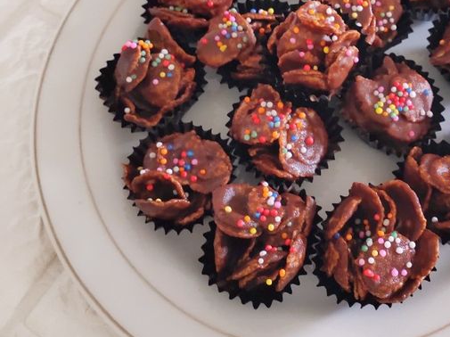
depth at the white ceramic plate at (310, 318): 16 inches
the spot at pixel (389, 41) camera distance: 19 inches
depth of the dark brown paper cupcake liner at (335, 286): 16 inches
the spot at pixel (191, 107) depth: 18 inches
Euclidean the spot at pixel (191, 107)–the white ceramic plate at (310, 318): 4 inches
the spot at pixel (243, 320) camera depth: 16 inches
est. distance the dark brown paper cupcake liner at (335, 286) to the spot at pixel (260, 286): 1 inch
